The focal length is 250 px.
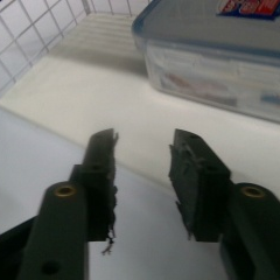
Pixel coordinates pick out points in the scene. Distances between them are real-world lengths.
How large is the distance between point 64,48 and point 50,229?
24.2 centimetres

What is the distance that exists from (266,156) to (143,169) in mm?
70

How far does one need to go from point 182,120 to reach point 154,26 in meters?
0.06

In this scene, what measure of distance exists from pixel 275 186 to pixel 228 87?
59 millimetres

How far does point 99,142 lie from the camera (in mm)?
95

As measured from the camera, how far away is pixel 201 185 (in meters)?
0.08

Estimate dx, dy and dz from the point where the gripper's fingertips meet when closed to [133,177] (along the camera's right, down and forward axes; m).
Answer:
(-0.004, 0.019, 0.058)

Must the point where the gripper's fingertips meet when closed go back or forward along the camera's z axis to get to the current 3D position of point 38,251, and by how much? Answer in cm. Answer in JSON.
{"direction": "back", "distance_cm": 6.1}

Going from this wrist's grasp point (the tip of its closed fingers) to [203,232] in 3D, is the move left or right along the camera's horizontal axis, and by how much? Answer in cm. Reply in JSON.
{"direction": "right", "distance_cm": 2.1}

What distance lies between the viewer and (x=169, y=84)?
17.8 centimetres

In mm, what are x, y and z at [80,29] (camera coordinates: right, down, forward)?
(-67, -123, 277)

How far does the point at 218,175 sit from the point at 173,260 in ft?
0.27

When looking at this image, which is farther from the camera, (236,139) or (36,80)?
(36,80)

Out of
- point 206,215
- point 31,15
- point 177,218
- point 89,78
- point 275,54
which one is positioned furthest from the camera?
point 31,15

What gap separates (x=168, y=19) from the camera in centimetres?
15.9

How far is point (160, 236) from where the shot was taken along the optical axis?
145mm

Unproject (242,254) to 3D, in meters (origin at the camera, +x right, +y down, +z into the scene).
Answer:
(0.026, 0.029, 0.066)

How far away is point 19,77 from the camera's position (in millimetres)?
270

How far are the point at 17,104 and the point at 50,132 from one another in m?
0.05

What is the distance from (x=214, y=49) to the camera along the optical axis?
0.444ft

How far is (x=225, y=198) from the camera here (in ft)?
0.26

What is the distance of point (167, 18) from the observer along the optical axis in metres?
0.16

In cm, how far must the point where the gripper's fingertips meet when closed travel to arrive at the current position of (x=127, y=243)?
6.3

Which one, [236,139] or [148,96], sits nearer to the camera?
[236,139]

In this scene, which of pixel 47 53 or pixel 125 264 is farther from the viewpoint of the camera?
pixel 47 53

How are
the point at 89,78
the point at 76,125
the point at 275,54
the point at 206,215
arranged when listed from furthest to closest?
the point at 89,78 → the point at 76,125 → the point at 275,54 → the point at 206,215

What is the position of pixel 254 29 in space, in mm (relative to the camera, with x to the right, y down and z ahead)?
(59, -57, 135)
